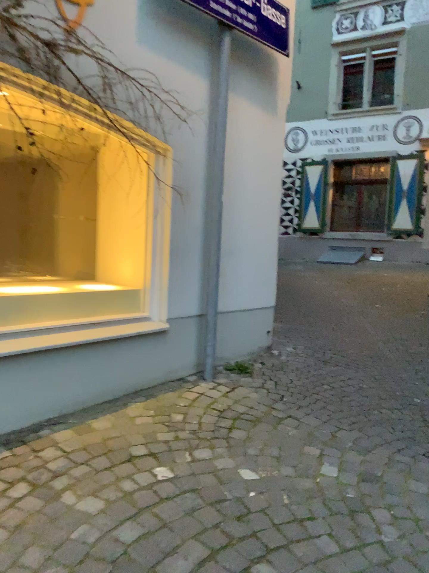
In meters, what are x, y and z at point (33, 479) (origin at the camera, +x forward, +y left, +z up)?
(2.00, 0.76, -0.84)

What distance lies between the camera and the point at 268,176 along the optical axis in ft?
12.2

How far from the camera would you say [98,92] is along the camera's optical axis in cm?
226

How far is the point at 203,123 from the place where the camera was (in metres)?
3.11

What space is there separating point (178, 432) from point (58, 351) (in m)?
0.78

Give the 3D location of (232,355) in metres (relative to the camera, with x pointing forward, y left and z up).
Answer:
(3.72, -0.15, -0.59)

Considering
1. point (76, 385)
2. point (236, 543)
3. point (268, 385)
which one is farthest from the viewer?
point (268, 385)

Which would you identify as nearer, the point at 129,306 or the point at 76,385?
the point at 76,385

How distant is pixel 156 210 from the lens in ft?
9.53

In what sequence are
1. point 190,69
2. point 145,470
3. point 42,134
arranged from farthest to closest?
point 190,69 > point 42,134 > point 145,470

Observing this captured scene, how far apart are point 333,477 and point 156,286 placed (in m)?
1.57

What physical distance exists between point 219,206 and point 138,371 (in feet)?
4.01

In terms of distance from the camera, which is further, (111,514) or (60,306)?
(60,306)

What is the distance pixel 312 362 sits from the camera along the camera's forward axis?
12.9 ft

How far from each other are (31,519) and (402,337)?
412 cm

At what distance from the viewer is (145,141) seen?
8.09 feet

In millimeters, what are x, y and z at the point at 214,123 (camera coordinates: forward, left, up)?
(3107, -6, 1029)

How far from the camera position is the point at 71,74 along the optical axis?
2.26 metres

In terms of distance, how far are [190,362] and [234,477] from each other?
126cm

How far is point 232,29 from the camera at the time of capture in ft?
10.2

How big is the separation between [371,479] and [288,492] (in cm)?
45

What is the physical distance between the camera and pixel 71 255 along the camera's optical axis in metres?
4.61

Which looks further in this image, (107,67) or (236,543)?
(107,67)
